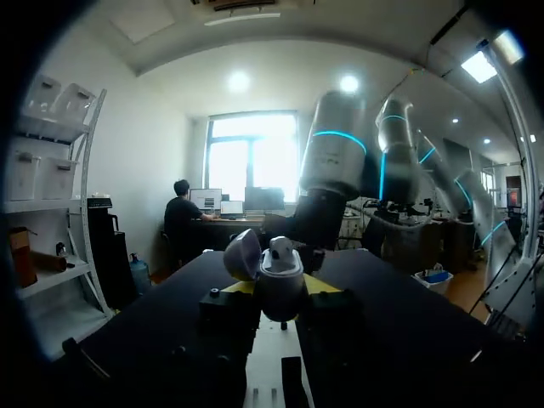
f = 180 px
Compared with the surface at (184,181), is the surface at (259,284) closer to the camera?
=> yes
Along the optical axis, what's the offset from the surface at (174,202) to the surface at (285,165)? A rough figure will do.
=> 109 centimeters
The surface at (376,263) and the surface at (361,223): which one is nearer to the camera?
=> the surface at (376,263)
Depth check: is the case at (280,270) in front of the surface at (301,64) from the camera's point of view?
=> yes
